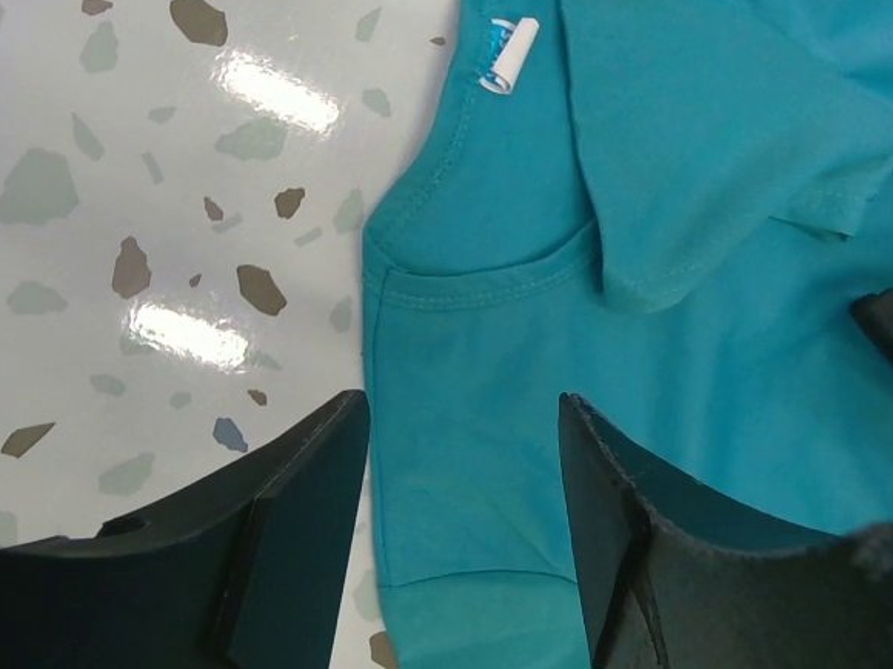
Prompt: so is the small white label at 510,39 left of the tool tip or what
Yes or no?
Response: No

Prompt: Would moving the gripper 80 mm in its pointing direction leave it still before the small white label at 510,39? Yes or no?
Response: Yes

